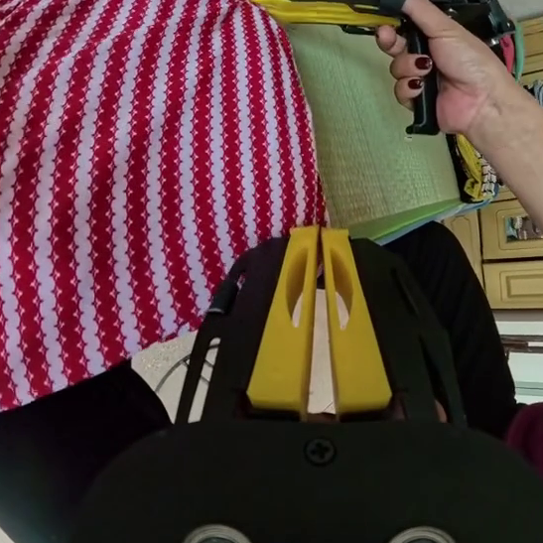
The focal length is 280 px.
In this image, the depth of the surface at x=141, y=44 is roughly 139 mm.
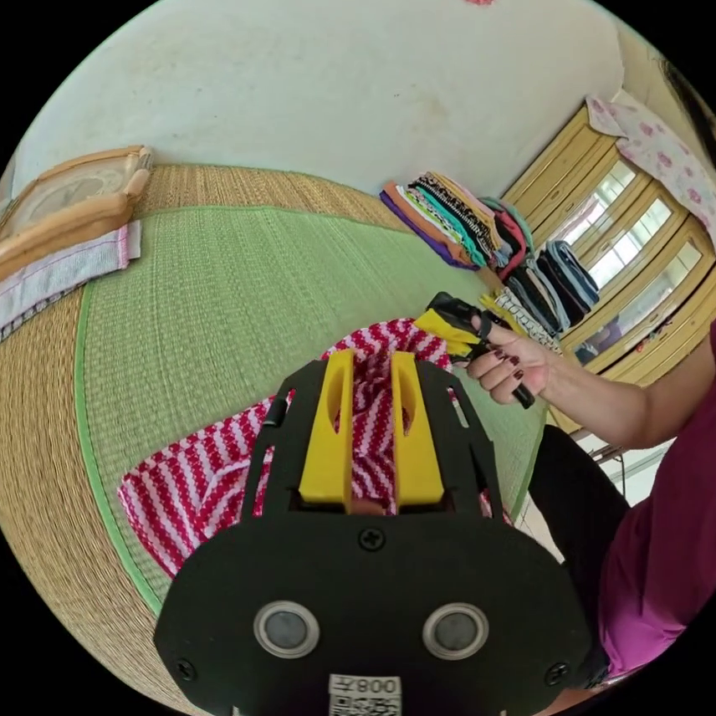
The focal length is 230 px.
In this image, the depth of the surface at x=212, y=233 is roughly 356 mm.
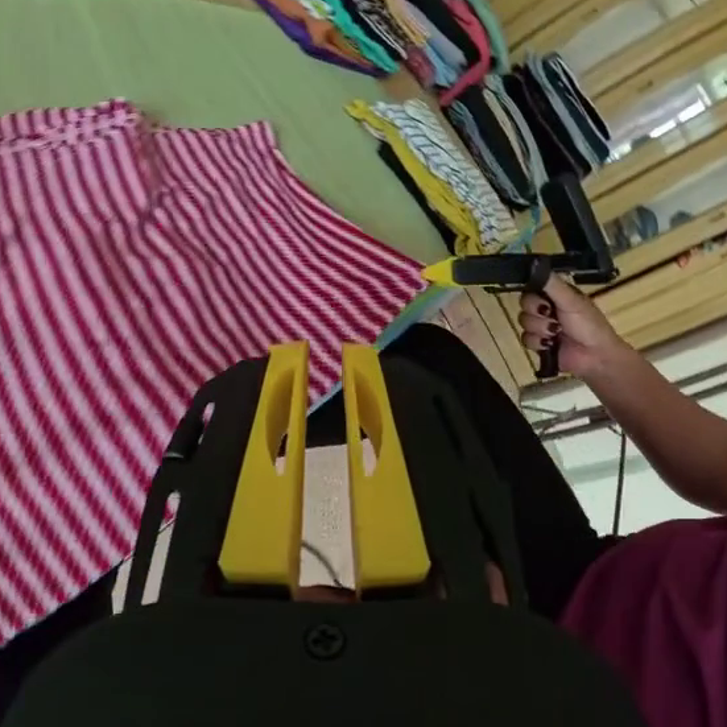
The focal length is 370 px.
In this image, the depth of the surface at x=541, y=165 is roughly 1131 mm.
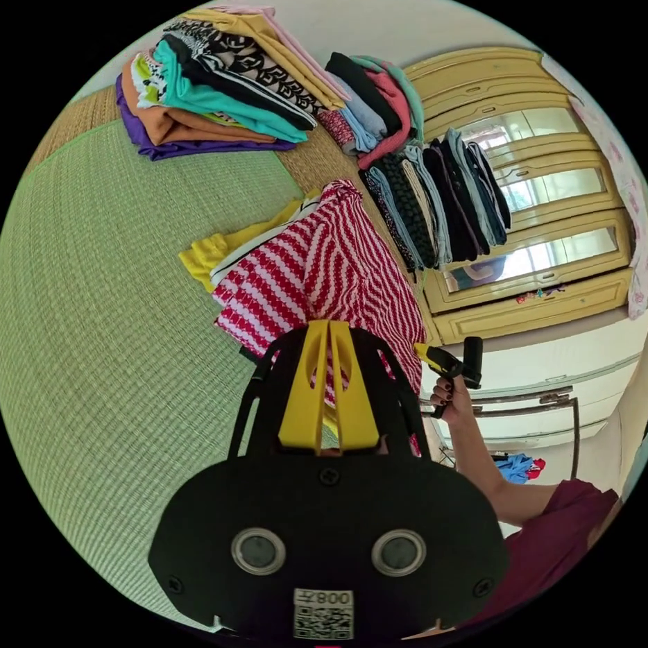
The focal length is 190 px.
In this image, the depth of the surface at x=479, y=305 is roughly 1149 mm.
